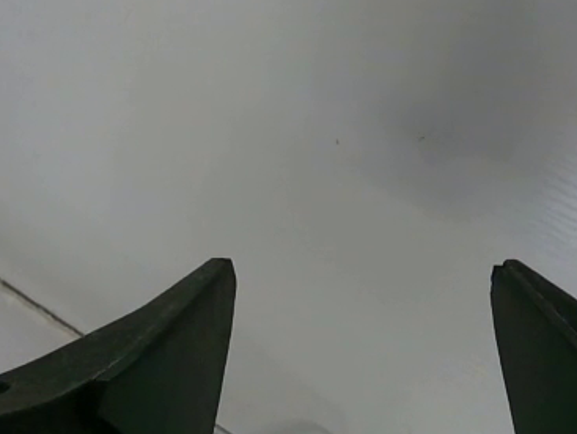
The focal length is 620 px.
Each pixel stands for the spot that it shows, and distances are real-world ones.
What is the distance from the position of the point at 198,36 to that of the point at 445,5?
0.122m

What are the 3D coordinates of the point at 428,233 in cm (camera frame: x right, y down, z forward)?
(6.5, 0.8, 28.1)

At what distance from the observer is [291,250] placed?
0.326m

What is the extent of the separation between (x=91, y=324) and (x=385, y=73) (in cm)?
29.0

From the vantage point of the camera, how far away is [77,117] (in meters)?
0.361

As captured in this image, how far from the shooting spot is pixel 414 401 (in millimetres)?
332

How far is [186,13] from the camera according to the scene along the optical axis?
0.961ft

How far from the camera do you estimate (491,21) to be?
0.737 feet

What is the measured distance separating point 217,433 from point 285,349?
106 mm

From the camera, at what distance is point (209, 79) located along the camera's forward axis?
0.995ft

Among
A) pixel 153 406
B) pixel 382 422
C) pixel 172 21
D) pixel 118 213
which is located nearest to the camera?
pixel 153 406

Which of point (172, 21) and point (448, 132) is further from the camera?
point (172, 21)

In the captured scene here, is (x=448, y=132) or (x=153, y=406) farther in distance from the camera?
(x=448, y=132)

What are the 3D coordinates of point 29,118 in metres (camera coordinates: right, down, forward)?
(-0.151, -0.058, 0.382)

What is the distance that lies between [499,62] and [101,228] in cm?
26.3

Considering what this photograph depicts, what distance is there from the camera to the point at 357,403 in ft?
1.163

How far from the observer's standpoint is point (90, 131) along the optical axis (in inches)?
14.20

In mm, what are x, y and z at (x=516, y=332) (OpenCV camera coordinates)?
(46, 24, 122)

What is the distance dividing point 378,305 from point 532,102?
0.133 metres

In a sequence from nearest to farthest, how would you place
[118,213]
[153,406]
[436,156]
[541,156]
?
[153,406]
[541,156]
[436,156]
[118,213]

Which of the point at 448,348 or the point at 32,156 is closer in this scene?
the point at 448,348

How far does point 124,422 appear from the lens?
0.088m

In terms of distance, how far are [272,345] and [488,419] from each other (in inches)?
5.00
